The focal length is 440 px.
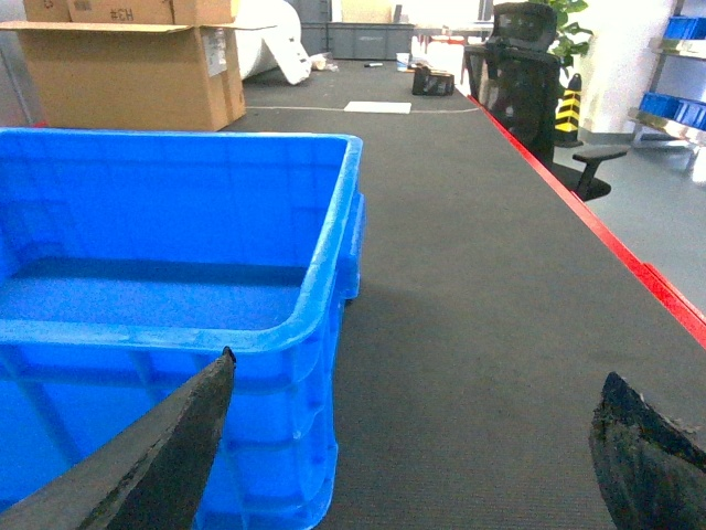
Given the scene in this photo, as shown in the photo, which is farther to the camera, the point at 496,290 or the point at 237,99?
the point at 237,99

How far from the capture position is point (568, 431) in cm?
34.5

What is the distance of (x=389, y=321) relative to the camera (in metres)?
0.47

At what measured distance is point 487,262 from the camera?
0.58 metres

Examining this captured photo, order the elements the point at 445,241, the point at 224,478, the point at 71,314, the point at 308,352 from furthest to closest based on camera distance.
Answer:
1. the point at 445,241
2. the point at 71,314
3. the point at 224,478
4. the point at 308,352

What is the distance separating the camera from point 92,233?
0.52 metres

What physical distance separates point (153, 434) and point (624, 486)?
3.49 inches

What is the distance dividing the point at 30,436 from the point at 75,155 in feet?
1.15

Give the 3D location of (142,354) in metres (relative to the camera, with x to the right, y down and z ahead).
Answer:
(-0.095, 0.035, 0.191)

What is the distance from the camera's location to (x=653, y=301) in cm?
50.2

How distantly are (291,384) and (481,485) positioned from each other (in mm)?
184

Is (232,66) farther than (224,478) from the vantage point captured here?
Yes

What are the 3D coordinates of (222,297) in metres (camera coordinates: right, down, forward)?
(-0.151, 0.025, 0.482)

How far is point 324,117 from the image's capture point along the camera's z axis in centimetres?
131.1

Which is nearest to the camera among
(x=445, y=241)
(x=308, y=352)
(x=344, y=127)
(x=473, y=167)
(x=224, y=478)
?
(x=308, y=352)

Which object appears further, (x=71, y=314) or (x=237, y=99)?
(x=237, y=99)

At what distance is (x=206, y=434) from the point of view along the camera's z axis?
0.09 m

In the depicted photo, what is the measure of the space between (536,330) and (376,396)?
0.633ft

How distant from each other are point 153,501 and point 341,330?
1.244ft

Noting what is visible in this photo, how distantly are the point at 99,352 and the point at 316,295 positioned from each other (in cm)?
9.9

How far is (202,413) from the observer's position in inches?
3.39

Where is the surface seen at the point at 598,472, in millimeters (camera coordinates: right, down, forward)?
(51, 42, 93)

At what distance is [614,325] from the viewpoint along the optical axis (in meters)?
0.47
